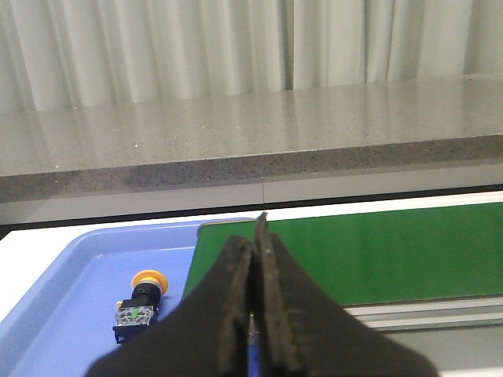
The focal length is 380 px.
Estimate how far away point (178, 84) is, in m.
1.138
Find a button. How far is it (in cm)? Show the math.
Location: (140, 303)
Endpoints: (117, 342), (161, 273)
Apparent span = √((161 − 117)² + (342 − 273)²) = 82 px
Actual span ≈ 8.1 cm
Distance = focal length × actual span ÷ apparent span = 380 × 8.1 ÷ 82 = 37.5 cm
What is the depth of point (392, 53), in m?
1.115
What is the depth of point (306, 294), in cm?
8.0
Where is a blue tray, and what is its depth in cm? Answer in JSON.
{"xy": [59, 283], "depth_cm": 44.7}
